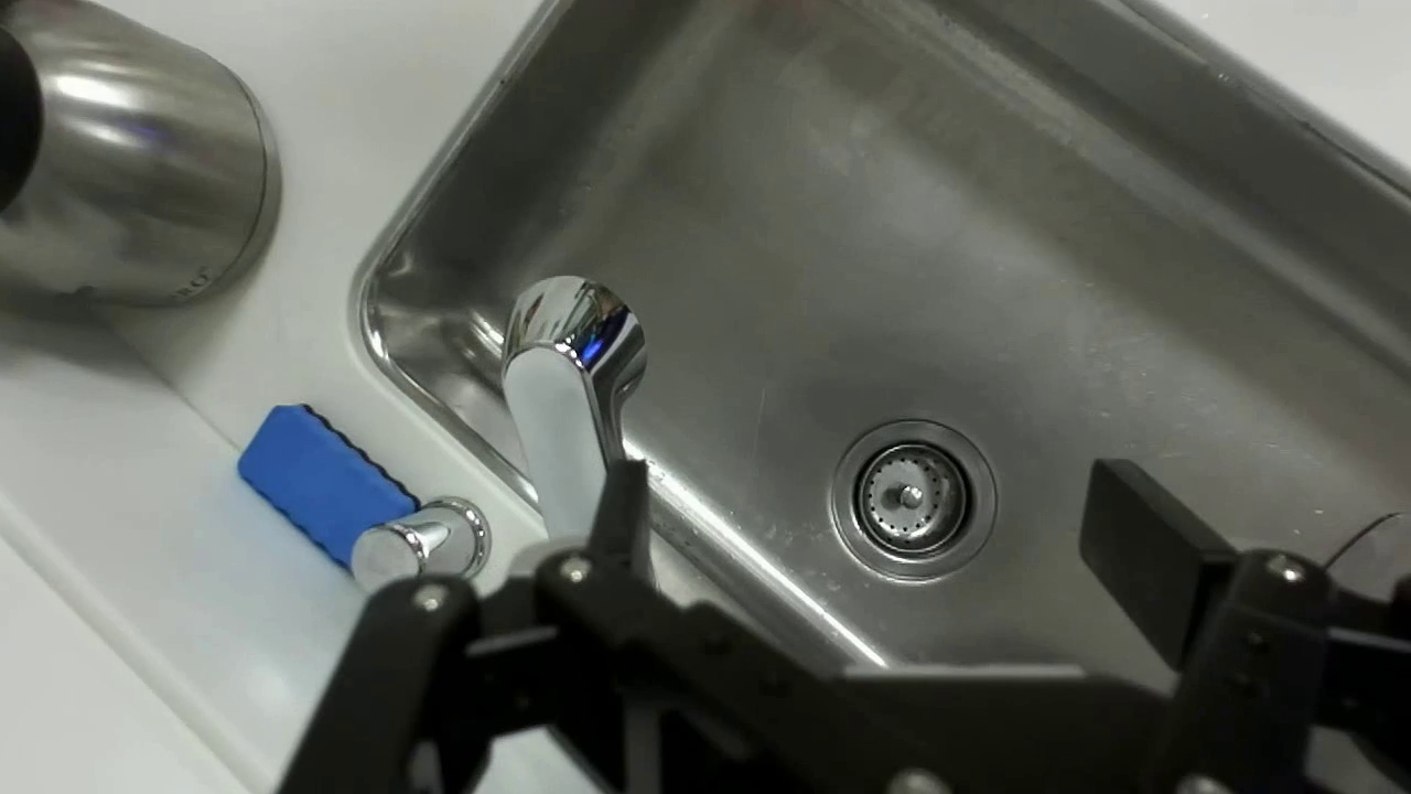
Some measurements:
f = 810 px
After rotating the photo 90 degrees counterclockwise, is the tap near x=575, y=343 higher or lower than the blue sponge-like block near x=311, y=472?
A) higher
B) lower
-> A)
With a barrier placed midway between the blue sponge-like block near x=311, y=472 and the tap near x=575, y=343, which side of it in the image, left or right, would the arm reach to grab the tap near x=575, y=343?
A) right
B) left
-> A)
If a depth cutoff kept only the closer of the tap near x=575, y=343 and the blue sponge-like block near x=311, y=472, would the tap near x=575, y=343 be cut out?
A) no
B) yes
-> A)
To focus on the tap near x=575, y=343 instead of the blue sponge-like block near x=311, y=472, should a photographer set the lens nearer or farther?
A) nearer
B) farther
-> A)
